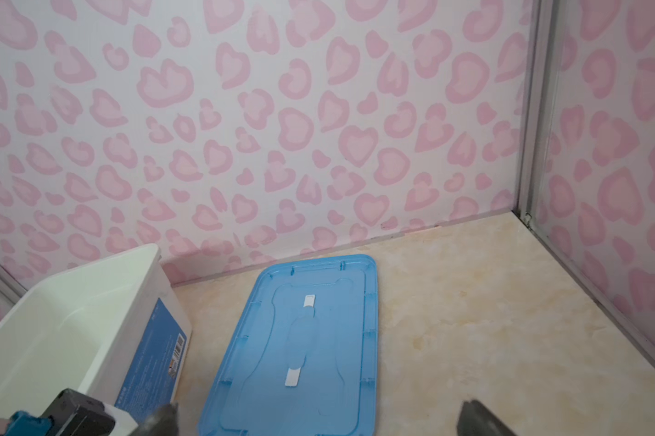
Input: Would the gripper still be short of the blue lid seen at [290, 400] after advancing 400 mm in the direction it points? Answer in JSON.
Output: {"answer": false}
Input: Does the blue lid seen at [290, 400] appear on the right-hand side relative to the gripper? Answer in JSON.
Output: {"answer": false}
